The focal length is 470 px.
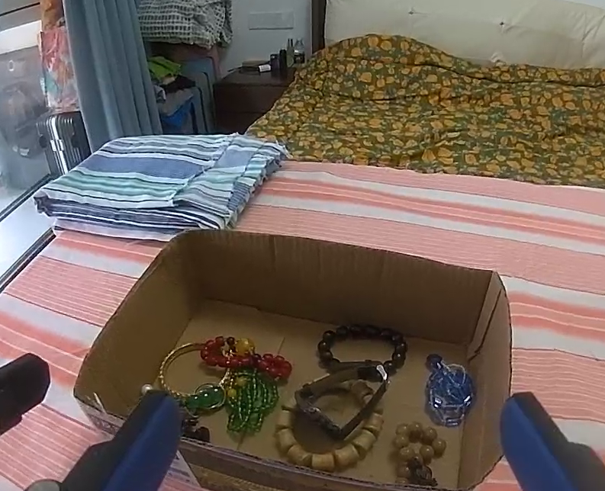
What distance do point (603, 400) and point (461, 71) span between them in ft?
6.157

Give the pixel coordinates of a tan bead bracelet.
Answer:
(328, 450)

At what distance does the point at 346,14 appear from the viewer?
2093 millimetres

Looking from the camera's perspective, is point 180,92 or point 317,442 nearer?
point 317,442

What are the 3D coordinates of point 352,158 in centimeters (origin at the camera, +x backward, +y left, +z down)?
(-145.9, -15.4, -27.3)

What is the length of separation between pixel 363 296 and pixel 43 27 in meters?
1.884

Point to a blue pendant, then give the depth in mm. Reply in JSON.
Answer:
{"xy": [450, 395], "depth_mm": 355}

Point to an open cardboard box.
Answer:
(488, 339)

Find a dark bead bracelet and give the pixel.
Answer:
[364, 345]

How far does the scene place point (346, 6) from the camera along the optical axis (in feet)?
6.811

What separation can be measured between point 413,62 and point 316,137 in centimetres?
70.1

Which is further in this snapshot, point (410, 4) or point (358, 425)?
point (410, 4)

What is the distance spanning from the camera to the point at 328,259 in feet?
1.314

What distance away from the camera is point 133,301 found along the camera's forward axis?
1.243 ft

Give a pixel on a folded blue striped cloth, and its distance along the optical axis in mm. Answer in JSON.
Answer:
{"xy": [164, 183], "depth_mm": 620}

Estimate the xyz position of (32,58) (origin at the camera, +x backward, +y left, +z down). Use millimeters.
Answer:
(-2065, 1456, -1003)

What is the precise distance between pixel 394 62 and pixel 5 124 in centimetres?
211.9

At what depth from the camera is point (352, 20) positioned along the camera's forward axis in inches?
82.14

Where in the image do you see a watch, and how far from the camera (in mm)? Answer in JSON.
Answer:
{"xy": [339, 399], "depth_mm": 369}

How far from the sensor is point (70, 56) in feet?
5.135

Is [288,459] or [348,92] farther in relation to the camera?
[348,92]

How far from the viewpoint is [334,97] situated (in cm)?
195.3

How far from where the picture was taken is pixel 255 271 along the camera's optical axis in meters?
0.434
